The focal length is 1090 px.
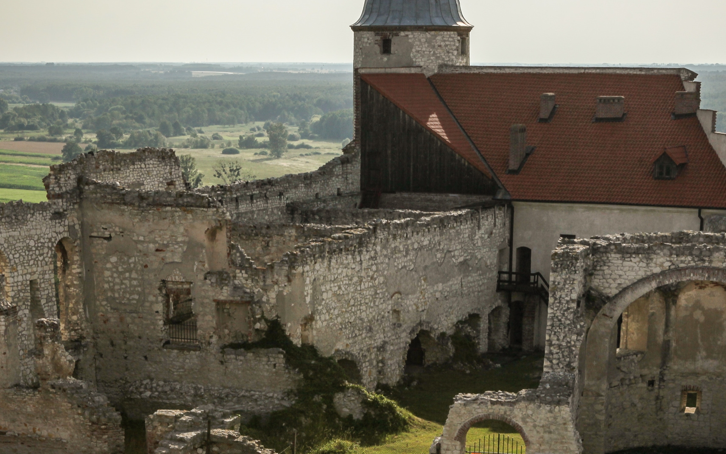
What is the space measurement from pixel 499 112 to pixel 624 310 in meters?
14.6

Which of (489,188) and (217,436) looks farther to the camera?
(489,188)

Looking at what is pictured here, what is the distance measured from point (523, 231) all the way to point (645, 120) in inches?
246

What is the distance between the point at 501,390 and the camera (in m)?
32.8

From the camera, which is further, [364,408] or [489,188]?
[489,188]

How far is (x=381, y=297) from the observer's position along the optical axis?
31.6m

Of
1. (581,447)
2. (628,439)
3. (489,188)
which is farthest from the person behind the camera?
(489,188)

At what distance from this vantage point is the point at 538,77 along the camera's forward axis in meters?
42.0

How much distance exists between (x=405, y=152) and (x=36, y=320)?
56.5 ft

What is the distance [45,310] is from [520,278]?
54.5 ft

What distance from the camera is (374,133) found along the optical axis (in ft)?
134

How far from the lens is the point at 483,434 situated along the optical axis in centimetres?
2806

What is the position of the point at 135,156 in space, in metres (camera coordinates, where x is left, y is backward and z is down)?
(6.99, -33.52, -2.16)

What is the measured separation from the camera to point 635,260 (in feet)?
88.9

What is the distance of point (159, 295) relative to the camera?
29.7 m

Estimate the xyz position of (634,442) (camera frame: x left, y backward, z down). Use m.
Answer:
(-7.22, -29.15, 5.73)

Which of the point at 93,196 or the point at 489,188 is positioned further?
the point at 489,188

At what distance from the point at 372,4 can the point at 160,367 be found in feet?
66.4

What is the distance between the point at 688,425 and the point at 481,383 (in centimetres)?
659

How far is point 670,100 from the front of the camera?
3974 centimetres

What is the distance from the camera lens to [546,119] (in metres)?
40.2

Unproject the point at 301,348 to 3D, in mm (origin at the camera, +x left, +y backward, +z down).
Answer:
(1593, -28251, 3145)

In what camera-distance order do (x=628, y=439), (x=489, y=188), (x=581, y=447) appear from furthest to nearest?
(x=489, y=188) > (x=628, y=439) > (x=581, y=447)
